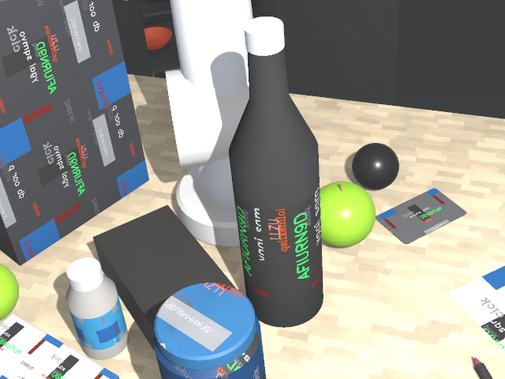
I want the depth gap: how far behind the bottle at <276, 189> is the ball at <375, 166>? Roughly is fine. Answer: Around 219 millimeters, I think.
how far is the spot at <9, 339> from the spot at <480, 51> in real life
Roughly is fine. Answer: Estimated: 1967 millimeters.
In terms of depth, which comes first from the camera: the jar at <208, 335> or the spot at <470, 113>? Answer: Pretty sure it's the jar at <208, 335>.
